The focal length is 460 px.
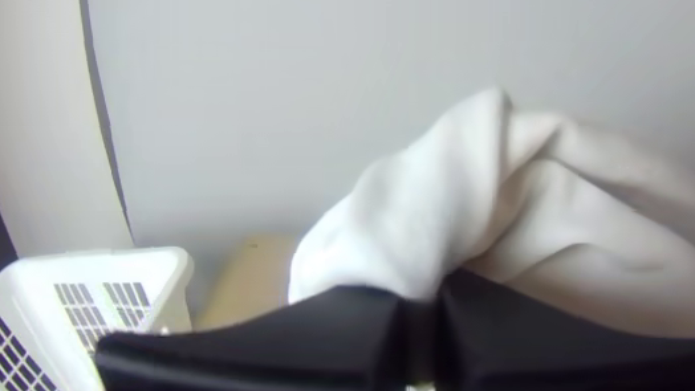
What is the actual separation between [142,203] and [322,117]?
459 mm

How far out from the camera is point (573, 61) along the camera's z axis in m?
0.619

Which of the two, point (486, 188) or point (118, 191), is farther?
point (118, 191)

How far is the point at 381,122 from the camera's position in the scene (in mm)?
732

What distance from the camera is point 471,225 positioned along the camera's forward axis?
3.77 inches

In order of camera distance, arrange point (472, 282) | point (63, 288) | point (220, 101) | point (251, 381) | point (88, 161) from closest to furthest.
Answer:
1. point (251, 381)
2. point (472, 282)
3. point (63, 288)
4. point (220, 101)
5. point (88, 161)

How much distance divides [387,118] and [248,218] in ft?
1.099

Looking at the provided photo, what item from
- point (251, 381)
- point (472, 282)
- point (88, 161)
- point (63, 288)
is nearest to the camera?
point (251, 381)

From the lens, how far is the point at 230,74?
29.71 inches

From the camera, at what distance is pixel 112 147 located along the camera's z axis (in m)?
0.877

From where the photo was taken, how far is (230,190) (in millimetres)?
848

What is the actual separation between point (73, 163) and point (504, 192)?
1.074m

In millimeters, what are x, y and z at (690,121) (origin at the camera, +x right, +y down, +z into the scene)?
(578, -117, 610)

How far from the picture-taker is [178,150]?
2.755 ft

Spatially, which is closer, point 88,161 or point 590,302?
point 590,302

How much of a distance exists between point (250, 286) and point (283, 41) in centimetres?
39.7

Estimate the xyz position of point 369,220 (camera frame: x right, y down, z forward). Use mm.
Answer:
(5, 5, 96)

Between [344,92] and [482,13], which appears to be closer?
[482,13]

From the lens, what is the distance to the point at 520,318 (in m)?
0.062

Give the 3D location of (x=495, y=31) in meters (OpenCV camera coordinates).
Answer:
(0.218, -0.247, 0.629)

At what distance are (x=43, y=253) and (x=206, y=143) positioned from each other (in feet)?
2.403

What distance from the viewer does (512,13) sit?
611 millimetres
